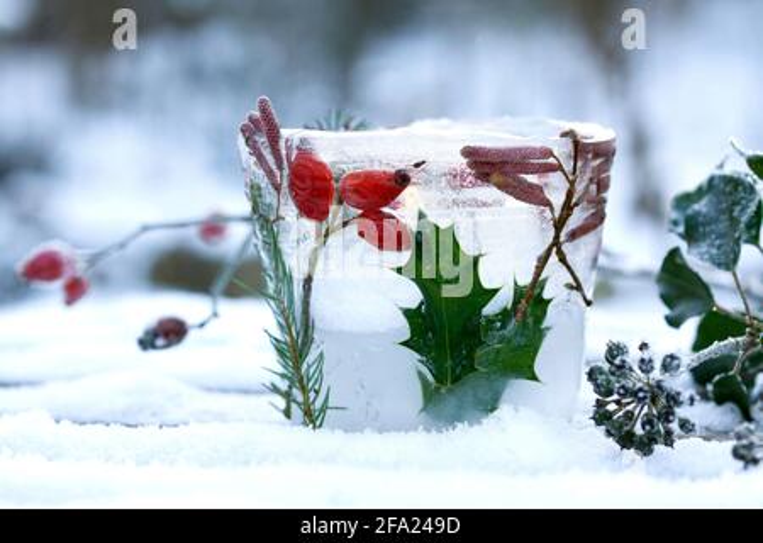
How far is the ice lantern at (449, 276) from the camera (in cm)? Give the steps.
Endpoints: (240, 145), (612, 145)
Physical span ≈ 16.0 cm
Apparent span = 612 - 240 = 372 px
Focal length ≈ 1160 px
Depth = focal length * physical span / apparent span = 1160 * 16.0 / 372 = 49.9 cm
